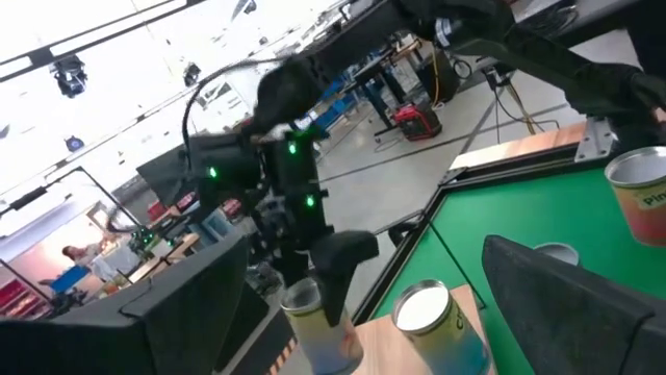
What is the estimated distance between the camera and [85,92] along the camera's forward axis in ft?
12.300

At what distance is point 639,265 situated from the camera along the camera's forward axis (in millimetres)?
389

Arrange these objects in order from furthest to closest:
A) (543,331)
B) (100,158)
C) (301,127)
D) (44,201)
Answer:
1. (100,158)
2. (44,201)
3. (301,127)
4. (543,331)

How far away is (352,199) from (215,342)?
3.534 meters

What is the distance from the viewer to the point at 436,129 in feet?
12.061

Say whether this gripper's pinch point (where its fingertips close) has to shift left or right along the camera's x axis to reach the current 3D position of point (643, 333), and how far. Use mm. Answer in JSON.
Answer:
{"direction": "right", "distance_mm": 42}

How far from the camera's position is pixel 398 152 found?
3.966 metres

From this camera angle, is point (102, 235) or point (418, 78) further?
point (418, 78)

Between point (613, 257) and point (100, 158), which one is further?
point (100, 158)

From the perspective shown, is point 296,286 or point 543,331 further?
point 296,286

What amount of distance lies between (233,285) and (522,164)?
2.448 feet

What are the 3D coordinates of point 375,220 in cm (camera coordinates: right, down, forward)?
(33.5, 25.6, 289.6)

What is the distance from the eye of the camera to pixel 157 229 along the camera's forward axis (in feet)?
9.078

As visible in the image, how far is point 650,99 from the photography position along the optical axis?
0.466 meters

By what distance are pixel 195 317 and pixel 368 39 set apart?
350 millimetres

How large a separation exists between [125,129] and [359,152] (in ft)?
9.757

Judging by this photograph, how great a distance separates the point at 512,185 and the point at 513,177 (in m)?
0.019

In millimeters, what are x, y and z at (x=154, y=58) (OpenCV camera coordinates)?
(-2310, -1673, 4258)

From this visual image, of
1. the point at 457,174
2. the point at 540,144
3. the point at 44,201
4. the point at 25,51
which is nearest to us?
the point at 540,144

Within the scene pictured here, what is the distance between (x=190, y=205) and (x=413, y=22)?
304.2 cm

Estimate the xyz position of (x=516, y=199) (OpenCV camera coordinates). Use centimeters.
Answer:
(33.6, 1.7, 62.3)

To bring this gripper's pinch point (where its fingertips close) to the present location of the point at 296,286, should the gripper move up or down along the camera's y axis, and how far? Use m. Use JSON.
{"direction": "down", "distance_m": 0.093}

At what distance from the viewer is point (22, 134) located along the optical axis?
11.136ft

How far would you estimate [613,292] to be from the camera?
6.8 cm

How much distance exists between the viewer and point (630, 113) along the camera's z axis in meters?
0.484

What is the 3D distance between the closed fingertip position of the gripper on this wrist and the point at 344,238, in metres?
0.202

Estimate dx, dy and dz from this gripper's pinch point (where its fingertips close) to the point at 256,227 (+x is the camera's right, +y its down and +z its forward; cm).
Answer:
(-9.1, 1.9, 23.3)
